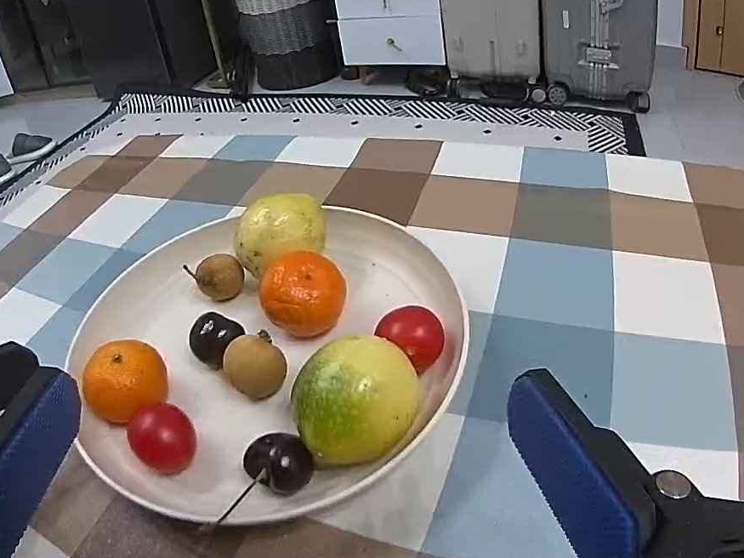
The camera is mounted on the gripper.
Now find how far the stemmed cherry located at (278,464) is from the green-yellow passion fruit located at (354,400).
About 4.2 cm

Along the viewing direction, how far away is the stemmed cherry located at (278,464)?
About 19.8 cm

What's the grasp width for the green-yellow passion fruit located at (354,400)?
About 5.3 cm

